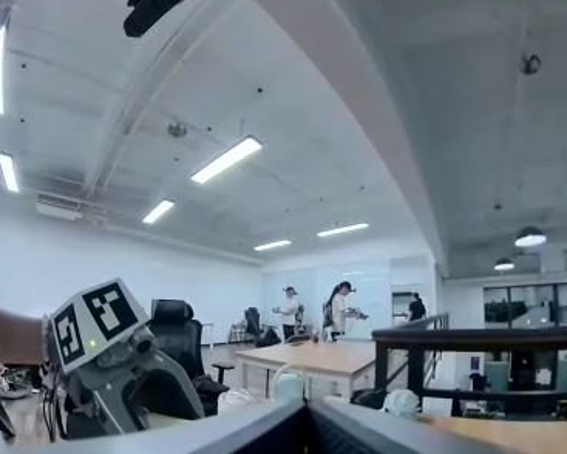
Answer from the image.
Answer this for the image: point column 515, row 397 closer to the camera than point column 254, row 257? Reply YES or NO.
YES
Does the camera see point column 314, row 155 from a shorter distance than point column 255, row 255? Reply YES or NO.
YES
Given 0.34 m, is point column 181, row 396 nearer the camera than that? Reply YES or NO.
YES
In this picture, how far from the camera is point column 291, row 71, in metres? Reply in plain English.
Around 2.52 m.
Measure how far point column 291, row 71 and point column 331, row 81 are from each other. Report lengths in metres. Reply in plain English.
Close to 1.79 m.
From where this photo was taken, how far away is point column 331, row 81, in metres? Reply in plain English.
Looks like 1.09 m.
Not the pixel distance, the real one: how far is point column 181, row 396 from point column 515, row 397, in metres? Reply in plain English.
The distance is about 1.01 m.
